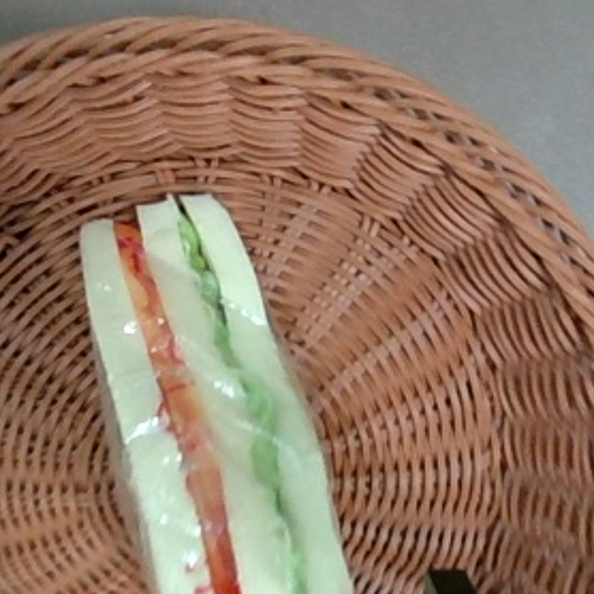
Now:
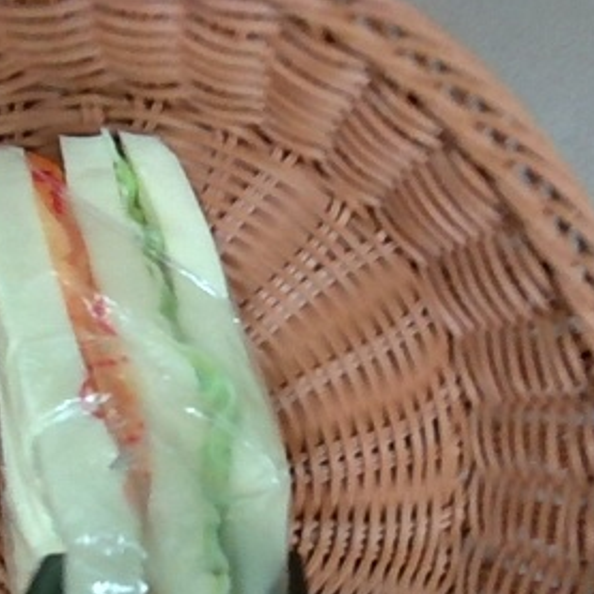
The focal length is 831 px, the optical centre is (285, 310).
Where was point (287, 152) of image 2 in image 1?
[322, 185]
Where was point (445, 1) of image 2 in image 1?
[435, 43]
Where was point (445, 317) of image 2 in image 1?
[465, 299]
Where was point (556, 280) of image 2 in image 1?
[545, 266]
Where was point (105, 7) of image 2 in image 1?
[170, 102]
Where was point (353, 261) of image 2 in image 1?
[385, 264]
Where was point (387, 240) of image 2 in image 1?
[411, 243]
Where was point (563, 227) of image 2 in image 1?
[547, 224]
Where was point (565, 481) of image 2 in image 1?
[575, 419]
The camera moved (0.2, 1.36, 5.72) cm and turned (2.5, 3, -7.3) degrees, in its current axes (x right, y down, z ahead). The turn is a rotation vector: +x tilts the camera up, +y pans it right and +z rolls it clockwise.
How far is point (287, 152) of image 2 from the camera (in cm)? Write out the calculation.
Match in image 1: (322, 185)
Lens distortion: small
Corrected for the turn = (322, 185) rotated by (-2.5, -3, 7.3) degrees = (292, 225)
Parallax in y = 225 - 152 = 73 px
Pixels from centre = 225 - 310 = -85 px
Depth = (focal length * move down - pixels from centre * move ahead) / parallax = (831 * 1.36 - (-85) * 5.72) / 73 = (1130.16 - (-486.2)) / 73 = 1616.36 / 73 = 22.1 cm
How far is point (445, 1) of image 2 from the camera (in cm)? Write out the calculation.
Match in image 1: (435, 43)
Lens distortion: small
Corrected for the turn = (435, 43) rotated by (-2.5, -3, 7.3) degrees = (419, 102)
Parallax in y = 102 - 1 = 101 px
Pixels from centre = 102 - 310 = -208 px
Depth = (focal length * move down - pixels from centre * move ahead) / parallax = (831 * 1.36 - (-208) * 5.72) / 101 = (1130.16 - (-1189.76)) / 101 = 2319.92 / 101 = 23.0 cm
